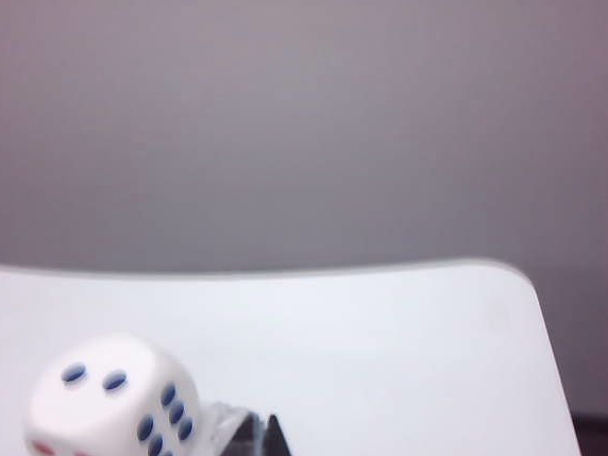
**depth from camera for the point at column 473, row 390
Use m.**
0.358

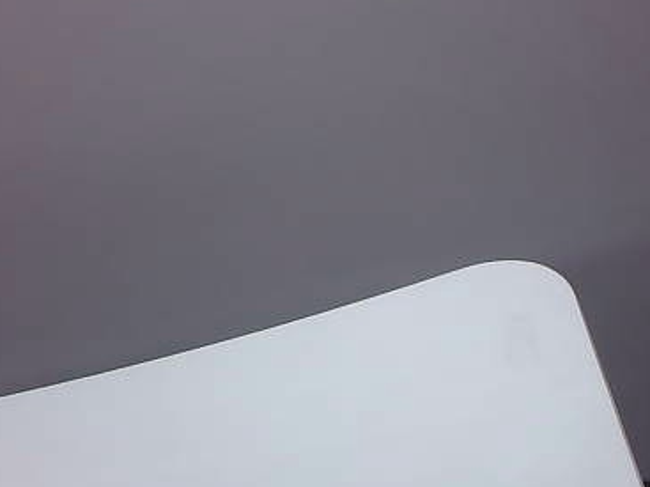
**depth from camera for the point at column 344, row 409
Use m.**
0.421

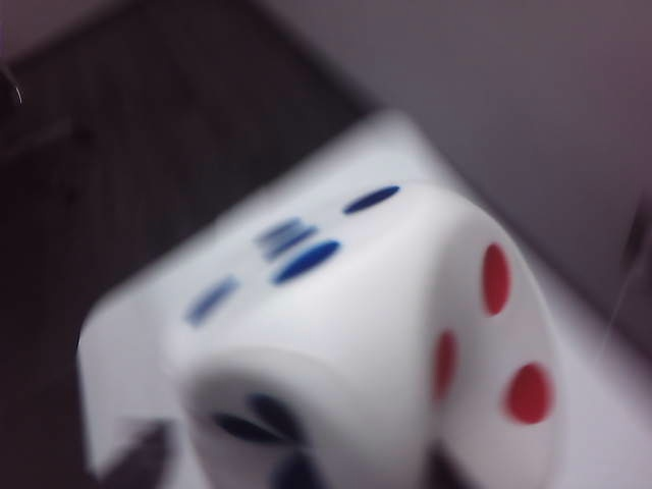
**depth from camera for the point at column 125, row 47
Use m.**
2.643

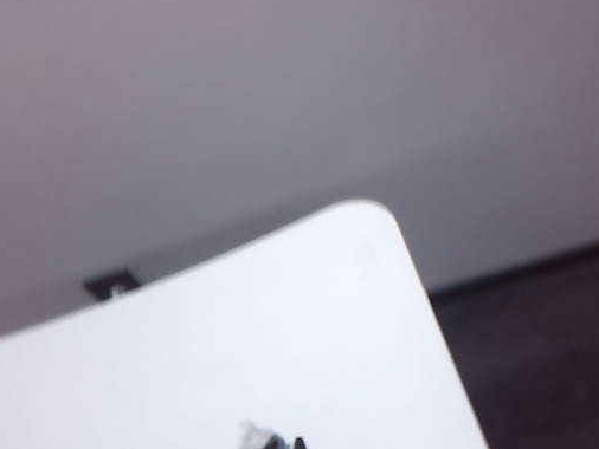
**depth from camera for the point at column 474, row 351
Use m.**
1.277

